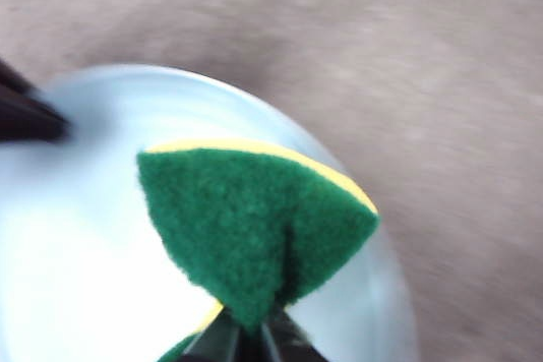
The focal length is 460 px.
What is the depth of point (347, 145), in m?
0.297
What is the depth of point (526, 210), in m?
0.272
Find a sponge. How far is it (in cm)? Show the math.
Location: (256, 220)
Edge pixels: (178, 151), (323, 283)
Size in pixels = √((323 − 178)² + (283 − 151)²) = 196 px
True size ≈ 5.8 cm
Depth = focal length × true size ÷ size in pixels = 460 × 5.8 ÷ 196 = 13.6 cm
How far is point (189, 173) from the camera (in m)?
0.131
